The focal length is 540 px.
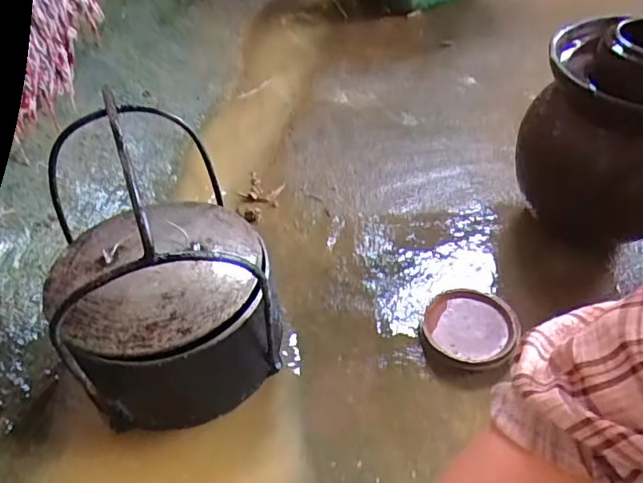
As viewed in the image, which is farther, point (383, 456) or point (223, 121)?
point (223, 121)

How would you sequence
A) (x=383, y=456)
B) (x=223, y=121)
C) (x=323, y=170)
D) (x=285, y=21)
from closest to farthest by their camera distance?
(x=383, y=456) < (x=323, y=170) < (x=223, y=121) < (x=285, y=21)

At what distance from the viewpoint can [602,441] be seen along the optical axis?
0.235 meters

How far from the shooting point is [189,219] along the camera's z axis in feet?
2.145

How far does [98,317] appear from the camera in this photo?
554 millimetres

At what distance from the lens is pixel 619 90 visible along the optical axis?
722mm

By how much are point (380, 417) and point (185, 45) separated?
1.032 meters

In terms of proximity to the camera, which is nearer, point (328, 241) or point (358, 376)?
point (358, 376)

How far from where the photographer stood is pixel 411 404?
2.161ft

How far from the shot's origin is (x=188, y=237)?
614 millimetres

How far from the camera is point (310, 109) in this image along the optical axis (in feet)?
3.784

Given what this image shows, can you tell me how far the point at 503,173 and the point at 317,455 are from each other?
59.0 cm

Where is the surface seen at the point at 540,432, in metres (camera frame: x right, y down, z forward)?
(0.107, 0.093, 0.265)

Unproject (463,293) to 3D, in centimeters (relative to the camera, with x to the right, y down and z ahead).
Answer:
(19.5, 7.1, 74.6)

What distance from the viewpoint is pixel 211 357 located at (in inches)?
23.06

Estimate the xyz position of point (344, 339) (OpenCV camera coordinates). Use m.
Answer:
(0.031, 0.132, 0.729)

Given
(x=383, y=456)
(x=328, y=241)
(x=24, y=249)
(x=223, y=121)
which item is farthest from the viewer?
(x=223, y=121)

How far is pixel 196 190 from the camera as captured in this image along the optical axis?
1.023 meters

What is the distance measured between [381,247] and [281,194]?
22.0 cm

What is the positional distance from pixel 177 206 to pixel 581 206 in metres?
0.530

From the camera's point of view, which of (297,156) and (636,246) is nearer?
(636,246)

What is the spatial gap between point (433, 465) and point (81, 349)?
39.3 centimetres

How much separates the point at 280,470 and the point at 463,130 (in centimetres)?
72.9
